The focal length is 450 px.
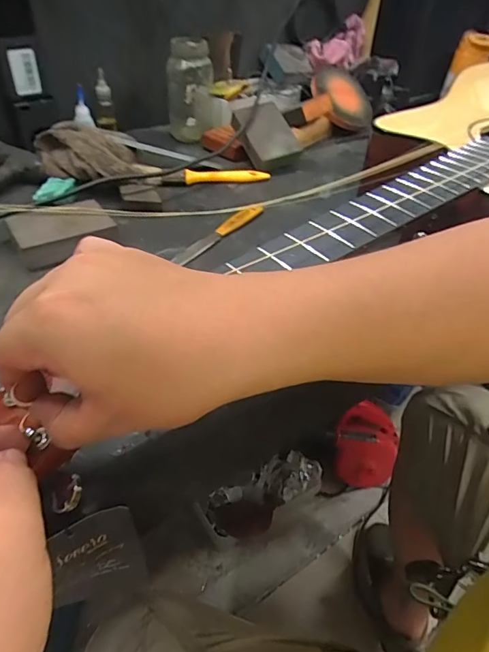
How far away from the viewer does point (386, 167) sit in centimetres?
49.0

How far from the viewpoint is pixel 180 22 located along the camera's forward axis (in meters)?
0.71

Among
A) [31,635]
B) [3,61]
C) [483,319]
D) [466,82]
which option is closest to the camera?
[31,635]

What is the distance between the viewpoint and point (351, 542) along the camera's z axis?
3.358 feet

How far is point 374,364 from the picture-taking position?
245 mm

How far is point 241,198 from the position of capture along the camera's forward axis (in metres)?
0.59

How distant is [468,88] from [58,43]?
674 mm

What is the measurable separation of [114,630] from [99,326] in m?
0.37

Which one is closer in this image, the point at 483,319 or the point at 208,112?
the point at 483,319

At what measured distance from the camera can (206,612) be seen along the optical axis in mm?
423

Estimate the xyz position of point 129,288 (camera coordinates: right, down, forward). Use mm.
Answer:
(-53, -17, 204)

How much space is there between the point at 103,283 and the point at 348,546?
1.01 meters

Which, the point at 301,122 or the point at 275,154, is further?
the point at 301,122

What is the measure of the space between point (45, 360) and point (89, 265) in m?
0.05

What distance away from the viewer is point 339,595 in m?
0.94

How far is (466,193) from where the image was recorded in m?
0.41

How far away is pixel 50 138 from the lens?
1.872 ft

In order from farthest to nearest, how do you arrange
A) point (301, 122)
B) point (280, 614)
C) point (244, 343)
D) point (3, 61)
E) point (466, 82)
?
1. point (280, 614)
2. point (466, 82)
3. point (301, 122)
4. point (3, 61)
5. point (244, 343)

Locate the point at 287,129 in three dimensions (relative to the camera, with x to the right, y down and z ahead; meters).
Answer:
(0.062, -0.291, 0.669)

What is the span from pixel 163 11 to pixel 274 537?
3.338 feet

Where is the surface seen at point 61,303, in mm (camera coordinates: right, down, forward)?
(-78, -10, 189)

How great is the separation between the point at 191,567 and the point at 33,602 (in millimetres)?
844
